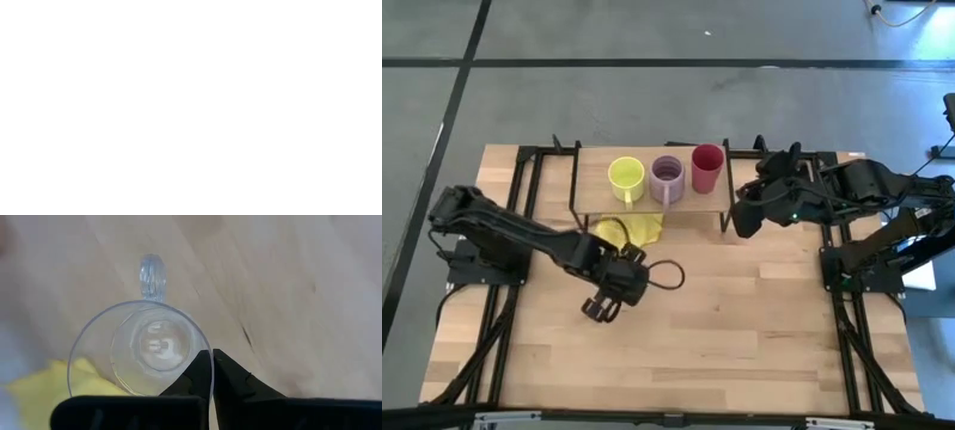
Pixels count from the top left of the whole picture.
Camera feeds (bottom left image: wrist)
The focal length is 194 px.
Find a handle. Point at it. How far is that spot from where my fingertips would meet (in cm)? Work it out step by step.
Where the fingertips would meet: pixel (210, 358), depth ≈ 11.0 cm
Handle: pixel (152, 271), depth ≈ 23.9 cm
Ahead = object depth - fingertip depth = 23.9 - 11.0 = 12.9 cm
Right of the fingertips ≈ -6.0 cm
Down from the fingertips ≈ -8.4 cm
Distance = √(ahead² + right² + down²) = √(12.9² + (-6.0)² + (-8.4)²) = 16.5 cm
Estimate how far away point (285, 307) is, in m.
0.22
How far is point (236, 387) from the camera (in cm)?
6.4
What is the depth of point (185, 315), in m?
0.24
